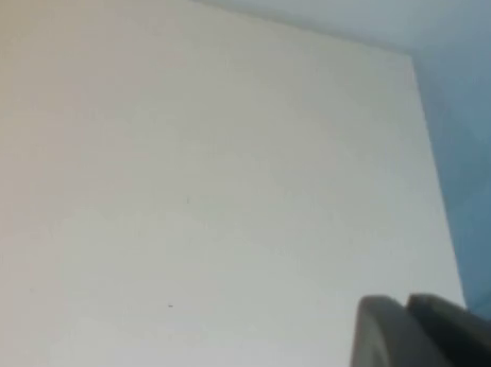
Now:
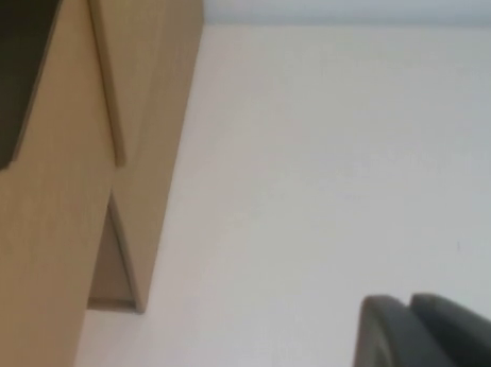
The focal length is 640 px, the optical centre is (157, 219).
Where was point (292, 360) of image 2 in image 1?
[48, 285]
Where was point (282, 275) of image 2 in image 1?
[48, 212]
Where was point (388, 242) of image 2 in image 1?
[138, 192]
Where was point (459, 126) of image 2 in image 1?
[206, 101]
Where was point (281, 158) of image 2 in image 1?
[59, 104]
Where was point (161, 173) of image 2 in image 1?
out of view
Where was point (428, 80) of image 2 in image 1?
[190, 54]
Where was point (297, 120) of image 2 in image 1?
[77, 70]
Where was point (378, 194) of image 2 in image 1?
[136, 150]
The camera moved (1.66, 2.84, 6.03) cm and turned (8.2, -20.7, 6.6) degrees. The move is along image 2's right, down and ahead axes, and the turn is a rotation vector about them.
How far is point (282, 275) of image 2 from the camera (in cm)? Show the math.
Same point in image 1: (48, 212)
Lens distortion: small
With the camera's turn undone = (48, 212) rotated by (-8.2, 20.7, -6.6) degrees = (287, 304)
Parallax in y = 304 - 275 = 29 px
Pixels from centre = 304 - 219 = 85 px
Depth = (focal length * move down - pixels from centre * move ahead) / parallax = (640 * 2.84 - 85 * 6.03) / 29 = (1817.6 - 512.55) / 29 = 1305.05 / 29 = 45.0 cm
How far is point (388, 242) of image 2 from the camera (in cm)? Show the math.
Same point in image 1: (138, 192)
Lens distortion: small
With the camera's turn undone = (138, 192) rotated by (-8.2, 20.7, -6.6) degrees = (380, 274)
Parallax in y = 274 - 242 = 32 px
Pixels from centre = 274 - 219 = 55 px
Depth = (focal length * move down - pixels from centre * move ahead) / parallax = (640 * 2.84 - 55 * 6.03) / 32 = (1817.6 - 331.65) / 32 = 1485.95 / 32 = 46.4 cm
